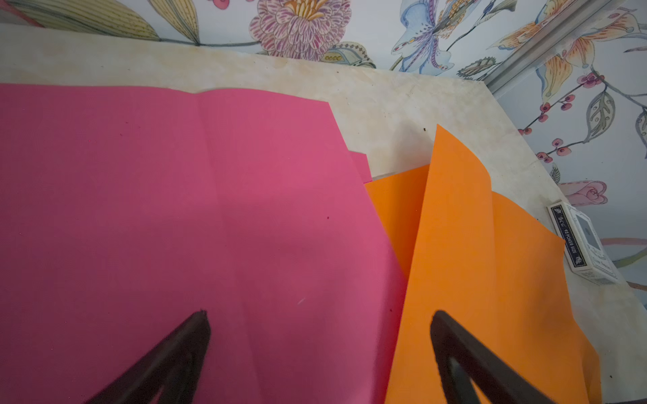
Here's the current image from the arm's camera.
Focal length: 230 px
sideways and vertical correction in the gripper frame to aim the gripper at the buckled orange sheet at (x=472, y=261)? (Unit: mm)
right: 116 millimetres, then down: 31 millimetres
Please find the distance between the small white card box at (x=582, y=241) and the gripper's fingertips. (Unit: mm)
378 millimetres
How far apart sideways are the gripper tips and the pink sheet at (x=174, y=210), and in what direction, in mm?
left: 73 millimetres
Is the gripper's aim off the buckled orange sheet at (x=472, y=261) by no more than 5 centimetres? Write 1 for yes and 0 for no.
0
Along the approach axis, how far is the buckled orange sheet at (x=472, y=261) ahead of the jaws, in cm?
7.1 centimetres
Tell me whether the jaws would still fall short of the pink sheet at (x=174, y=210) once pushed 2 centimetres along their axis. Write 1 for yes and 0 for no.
1
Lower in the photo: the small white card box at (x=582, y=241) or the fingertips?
the fingertips
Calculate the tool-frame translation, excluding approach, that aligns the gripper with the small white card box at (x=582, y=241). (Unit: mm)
right: 328 millimetres, then down: 86 millimetres
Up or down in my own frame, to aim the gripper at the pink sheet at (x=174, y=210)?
up
